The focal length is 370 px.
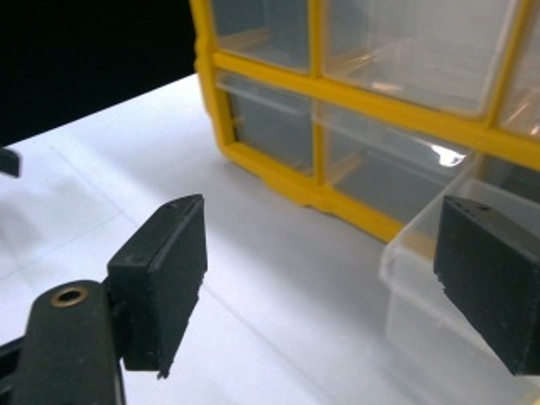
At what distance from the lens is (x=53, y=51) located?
68.4 cm

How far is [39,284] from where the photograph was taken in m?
0.302

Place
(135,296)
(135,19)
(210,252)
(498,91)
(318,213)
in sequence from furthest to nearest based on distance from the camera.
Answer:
(135,19) → (318,213) → (210,252) → (498,91) → (135,296)

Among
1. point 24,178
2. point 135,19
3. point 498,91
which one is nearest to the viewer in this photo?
point 498,91

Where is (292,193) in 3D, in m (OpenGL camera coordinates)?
(0.021, 0.009, -0.338)

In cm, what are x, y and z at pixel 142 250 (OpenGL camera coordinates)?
(-2.5, -0.9, -7.3)

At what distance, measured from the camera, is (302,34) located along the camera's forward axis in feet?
0.827

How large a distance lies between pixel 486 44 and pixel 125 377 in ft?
0.911

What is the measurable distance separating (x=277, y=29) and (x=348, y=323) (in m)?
0.215

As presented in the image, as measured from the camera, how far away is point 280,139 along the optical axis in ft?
1.106

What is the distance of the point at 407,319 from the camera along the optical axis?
184mm

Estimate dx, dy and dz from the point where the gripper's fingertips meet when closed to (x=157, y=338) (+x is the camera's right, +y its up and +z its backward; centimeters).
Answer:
(-3.6, -2.0, 4.1)

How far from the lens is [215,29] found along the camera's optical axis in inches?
12.69

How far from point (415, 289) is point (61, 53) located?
2.536 ft

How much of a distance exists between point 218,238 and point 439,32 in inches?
8.83

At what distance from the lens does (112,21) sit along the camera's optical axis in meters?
0.748

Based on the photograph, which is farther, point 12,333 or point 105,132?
point 105,132

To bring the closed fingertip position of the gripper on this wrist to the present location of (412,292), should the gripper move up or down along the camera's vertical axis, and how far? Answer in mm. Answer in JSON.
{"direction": "down", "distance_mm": 31}

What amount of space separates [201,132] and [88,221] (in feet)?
0.589

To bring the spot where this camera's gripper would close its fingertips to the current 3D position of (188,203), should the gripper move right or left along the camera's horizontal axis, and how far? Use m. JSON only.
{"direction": "left", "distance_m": 0.035}

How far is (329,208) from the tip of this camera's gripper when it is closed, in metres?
0.203

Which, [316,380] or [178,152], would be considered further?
[178,152]

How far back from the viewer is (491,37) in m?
0.169

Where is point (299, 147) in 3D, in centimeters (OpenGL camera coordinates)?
(2.6, 4.8, -32.1)

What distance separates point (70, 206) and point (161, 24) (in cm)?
60.5

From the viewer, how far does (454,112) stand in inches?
7.79

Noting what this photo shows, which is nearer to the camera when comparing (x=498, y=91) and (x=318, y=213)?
(x=498, y=91)
